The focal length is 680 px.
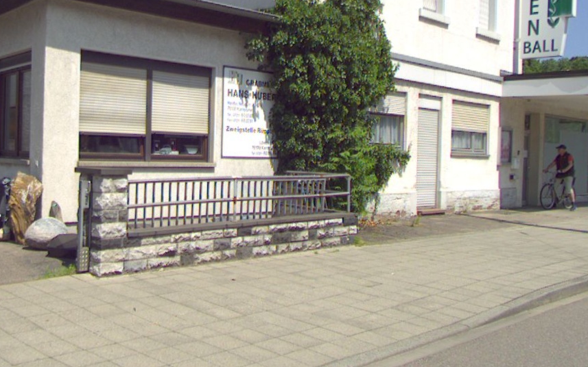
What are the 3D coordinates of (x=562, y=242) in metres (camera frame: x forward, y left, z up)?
(13.13, -4.54, -0.97)

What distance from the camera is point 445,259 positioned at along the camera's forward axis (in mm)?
10108

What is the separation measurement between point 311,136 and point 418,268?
3954 millimetres

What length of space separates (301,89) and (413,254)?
339cm

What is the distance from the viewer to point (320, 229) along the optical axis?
10.2 meters

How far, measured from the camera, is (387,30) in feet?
49.4

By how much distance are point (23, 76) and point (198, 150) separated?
3087mm

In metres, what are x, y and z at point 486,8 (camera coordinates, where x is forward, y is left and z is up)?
(19.26, -4.91, 4.47)

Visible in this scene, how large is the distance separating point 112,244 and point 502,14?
1541 cm

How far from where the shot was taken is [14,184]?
845 centimetres

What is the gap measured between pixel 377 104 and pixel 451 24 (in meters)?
3.70

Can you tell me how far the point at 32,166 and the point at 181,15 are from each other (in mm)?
3162

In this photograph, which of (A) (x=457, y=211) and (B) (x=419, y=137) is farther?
(A) (x=457, y=211)

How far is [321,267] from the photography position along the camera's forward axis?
868cm

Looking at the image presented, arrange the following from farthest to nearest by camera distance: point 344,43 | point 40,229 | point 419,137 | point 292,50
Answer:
point 419,137 → point 344,43 → point 292,50 → point 40,229

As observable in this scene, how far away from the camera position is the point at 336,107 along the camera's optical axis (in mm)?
12822

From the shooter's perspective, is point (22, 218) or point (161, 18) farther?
point (161, 18)

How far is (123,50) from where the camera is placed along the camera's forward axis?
960 cm

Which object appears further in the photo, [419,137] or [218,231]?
[419,137]

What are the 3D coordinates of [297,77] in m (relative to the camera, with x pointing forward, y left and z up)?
(12.09, -0.03, 1.79)

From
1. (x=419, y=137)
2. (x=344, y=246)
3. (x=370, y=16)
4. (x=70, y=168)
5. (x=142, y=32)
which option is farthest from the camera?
(x=419, y=137)

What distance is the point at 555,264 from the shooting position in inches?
409

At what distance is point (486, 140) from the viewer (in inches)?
768
